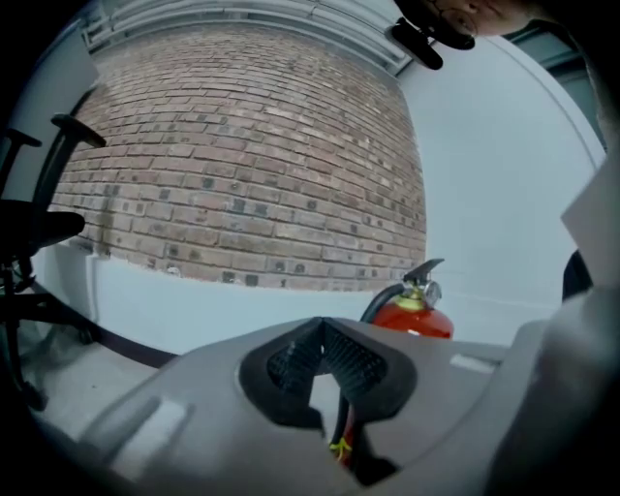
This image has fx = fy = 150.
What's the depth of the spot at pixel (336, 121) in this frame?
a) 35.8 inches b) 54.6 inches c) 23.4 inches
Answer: c
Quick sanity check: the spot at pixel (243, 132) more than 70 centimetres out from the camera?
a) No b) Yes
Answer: a
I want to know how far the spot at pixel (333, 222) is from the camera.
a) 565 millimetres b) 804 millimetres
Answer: a
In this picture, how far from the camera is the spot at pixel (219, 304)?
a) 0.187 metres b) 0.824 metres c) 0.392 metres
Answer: c
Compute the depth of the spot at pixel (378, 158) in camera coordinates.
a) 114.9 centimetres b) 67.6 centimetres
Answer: b
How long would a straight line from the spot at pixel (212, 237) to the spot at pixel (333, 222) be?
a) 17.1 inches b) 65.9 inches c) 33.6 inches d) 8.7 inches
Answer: a
